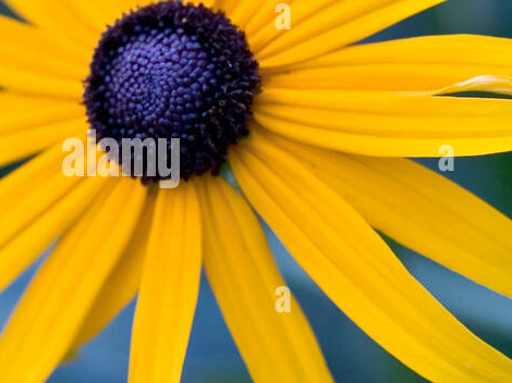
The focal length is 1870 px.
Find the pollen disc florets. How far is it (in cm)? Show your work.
Location: (173, 82)
Endpoints: (96, 50), (248, 113)
Apparent size = sqrt((248 - 96)^2 + (113 - 50)^2) = 165 px
True size ≈ 1.5 cm
Distance from the camera = focal length * true size / apparent size = 1870 * 1.5 / 165 = 17.0 cm
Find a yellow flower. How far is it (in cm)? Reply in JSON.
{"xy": [197, 85], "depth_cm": 17.0}
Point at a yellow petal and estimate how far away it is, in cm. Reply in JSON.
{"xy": [162, 362], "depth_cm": 16.6}
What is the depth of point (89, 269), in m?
0.17
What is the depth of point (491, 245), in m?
0.16
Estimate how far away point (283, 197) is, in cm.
16.9
